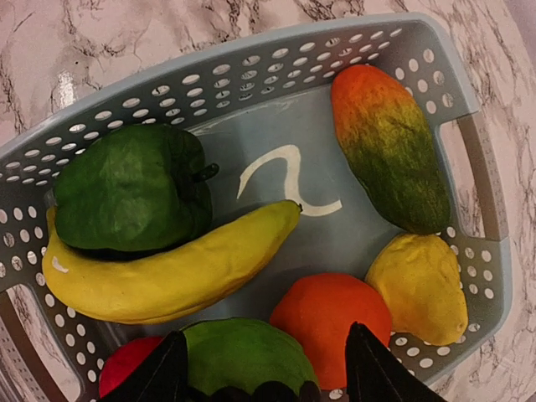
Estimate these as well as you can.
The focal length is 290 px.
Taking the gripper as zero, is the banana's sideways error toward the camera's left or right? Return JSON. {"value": "left"}
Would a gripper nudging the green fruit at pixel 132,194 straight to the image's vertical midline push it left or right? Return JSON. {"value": "right"}
